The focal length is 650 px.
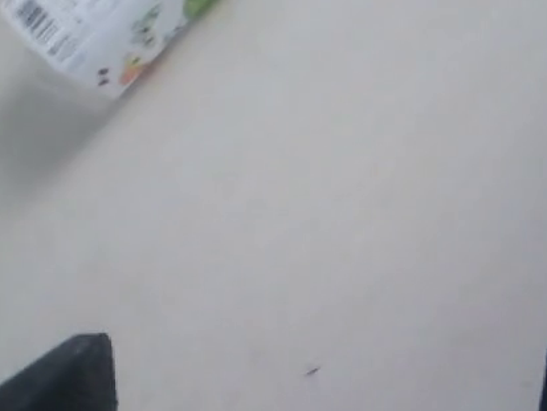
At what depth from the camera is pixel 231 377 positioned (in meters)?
0.34

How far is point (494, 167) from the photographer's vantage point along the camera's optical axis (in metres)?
0.31

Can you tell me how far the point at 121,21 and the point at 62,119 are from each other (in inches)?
3.70

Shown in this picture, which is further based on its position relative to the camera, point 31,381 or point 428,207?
point 428,207

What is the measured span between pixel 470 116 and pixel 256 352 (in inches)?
6.38

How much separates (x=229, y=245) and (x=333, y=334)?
0.238 ft

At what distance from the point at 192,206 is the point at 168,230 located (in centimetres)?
1.9

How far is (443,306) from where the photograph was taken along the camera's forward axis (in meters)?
0.31

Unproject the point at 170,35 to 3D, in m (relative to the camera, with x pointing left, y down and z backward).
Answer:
(0.054, -0.090, -0.352)

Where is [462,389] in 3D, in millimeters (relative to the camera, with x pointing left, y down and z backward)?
(-90, 87, -304)

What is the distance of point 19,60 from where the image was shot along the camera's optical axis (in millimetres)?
404

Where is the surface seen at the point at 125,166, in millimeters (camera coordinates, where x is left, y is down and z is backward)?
(83, -22, -375)

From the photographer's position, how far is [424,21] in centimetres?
32.3

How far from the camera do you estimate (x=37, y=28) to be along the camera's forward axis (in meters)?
0.32

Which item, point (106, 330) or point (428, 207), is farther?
point (106, 330)

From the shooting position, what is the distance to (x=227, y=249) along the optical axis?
35.1cm

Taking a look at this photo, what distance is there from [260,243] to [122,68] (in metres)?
0.11

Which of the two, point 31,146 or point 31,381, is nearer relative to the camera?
point 31,381

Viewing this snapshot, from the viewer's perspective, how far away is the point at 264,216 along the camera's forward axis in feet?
1.13

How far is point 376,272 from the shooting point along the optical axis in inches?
12.68

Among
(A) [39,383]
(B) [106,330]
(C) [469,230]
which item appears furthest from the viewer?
(B) [106,330]

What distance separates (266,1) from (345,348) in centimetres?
18.7

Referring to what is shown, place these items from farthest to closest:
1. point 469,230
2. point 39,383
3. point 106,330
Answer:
point 106,330
point 469,230
point 39,383
